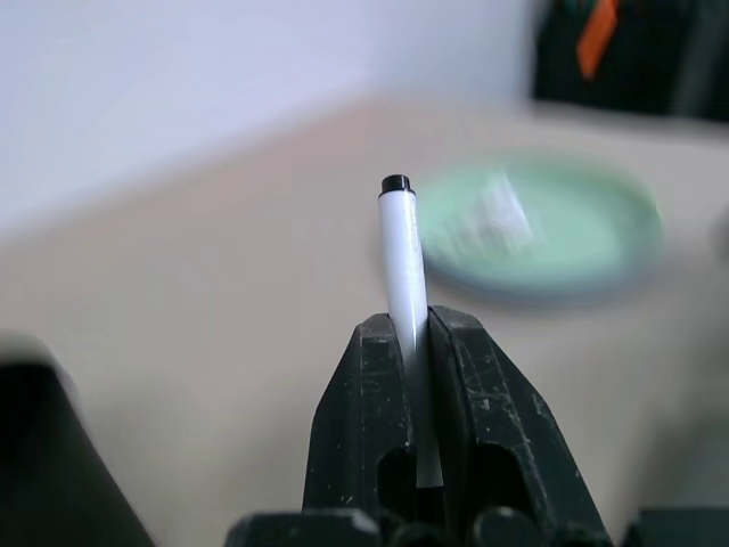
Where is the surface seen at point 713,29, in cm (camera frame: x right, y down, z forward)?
(70.1, -49.9, 88.8)

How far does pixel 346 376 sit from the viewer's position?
0.238ft

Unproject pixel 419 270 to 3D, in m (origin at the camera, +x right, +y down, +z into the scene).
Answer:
(0.012, -0.001, 0.099)

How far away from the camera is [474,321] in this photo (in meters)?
0.085

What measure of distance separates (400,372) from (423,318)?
0.023m

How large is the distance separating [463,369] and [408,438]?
0.61 inches

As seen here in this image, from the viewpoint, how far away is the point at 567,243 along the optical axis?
0.355 m

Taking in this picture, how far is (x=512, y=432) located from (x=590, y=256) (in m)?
0.316

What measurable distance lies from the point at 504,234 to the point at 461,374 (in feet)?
1.042

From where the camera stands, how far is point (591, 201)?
0.392 meters

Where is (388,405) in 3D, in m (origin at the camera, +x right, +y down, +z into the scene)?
(0.003, 0.019, 0.065)

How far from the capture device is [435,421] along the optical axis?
7.8 centimetres

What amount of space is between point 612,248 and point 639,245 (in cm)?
1.9

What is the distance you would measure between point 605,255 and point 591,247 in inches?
0.52

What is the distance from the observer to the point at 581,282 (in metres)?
0.311

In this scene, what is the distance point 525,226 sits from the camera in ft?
1.240

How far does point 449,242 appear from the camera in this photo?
1.163ft

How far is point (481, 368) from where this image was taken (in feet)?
0.233
